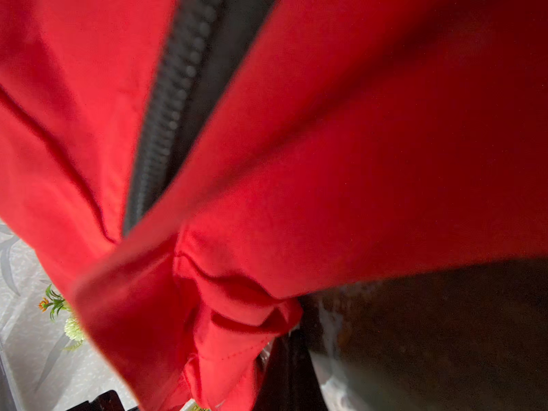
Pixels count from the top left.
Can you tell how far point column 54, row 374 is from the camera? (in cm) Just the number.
62.6
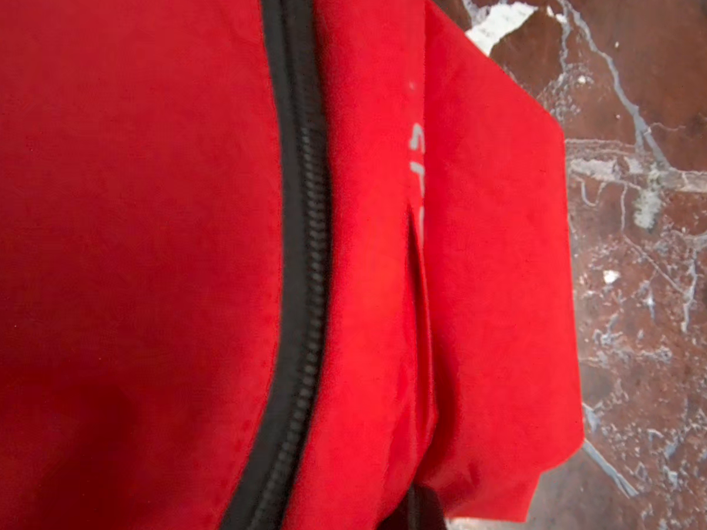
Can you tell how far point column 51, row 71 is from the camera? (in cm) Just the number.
9.8
